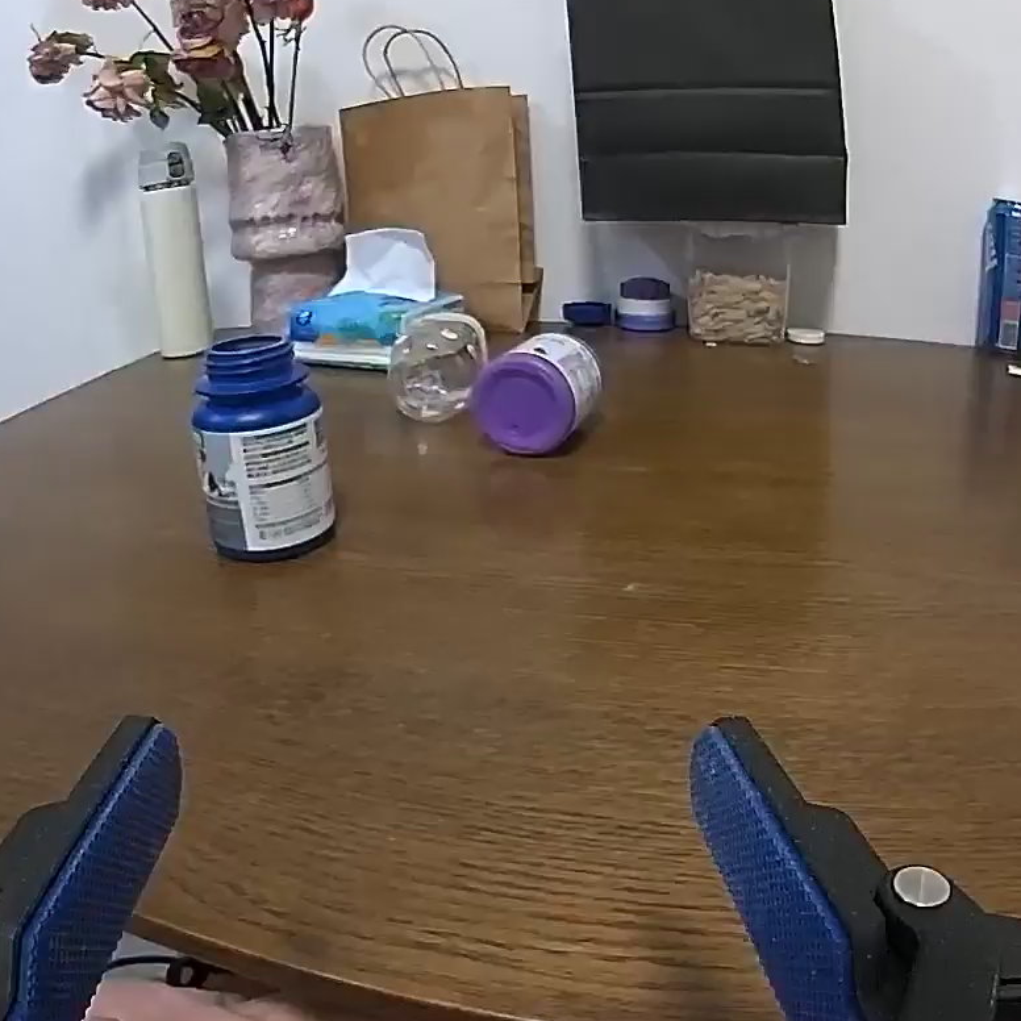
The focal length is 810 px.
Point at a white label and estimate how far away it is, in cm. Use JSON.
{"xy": [262, 482], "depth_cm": 36.3}
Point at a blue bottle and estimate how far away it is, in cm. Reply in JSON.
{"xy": [262, 416], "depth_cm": 35.6}
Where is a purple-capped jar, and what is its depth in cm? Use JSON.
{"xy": [540, 392], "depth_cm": 46.7}
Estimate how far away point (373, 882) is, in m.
0.20
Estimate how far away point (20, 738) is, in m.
0.26
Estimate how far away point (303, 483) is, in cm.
37.4
